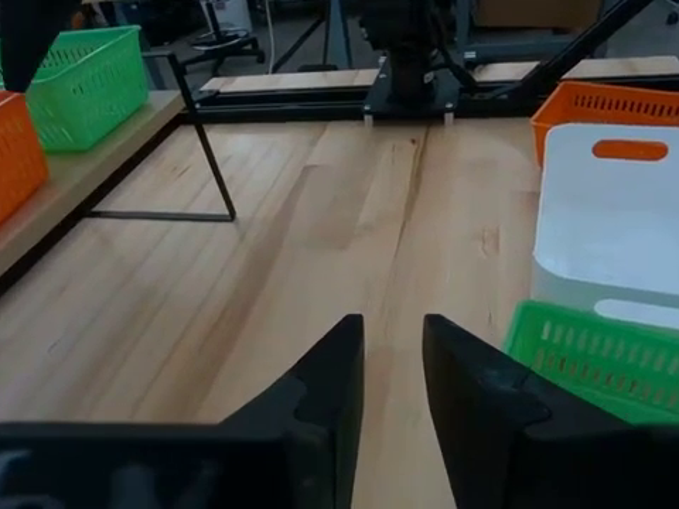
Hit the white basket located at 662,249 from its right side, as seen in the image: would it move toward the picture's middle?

yes

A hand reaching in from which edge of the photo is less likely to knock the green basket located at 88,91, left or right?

right

